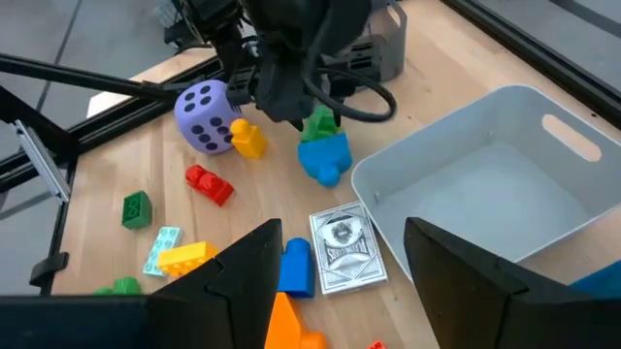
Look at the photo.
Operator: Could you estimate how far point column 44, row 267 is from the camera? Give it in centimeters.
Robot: 45
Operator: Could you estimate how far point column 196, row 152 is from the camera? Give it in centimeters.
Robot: 50
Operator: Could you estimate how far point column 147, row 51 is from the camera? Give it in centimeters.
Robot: 252
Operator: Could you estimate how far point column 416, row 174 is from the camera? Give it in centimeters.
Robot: 35
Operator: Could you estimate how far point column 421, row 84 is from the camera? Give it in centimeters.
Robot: 44
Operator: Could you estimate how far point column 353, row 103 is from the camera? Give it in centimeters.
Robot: 46
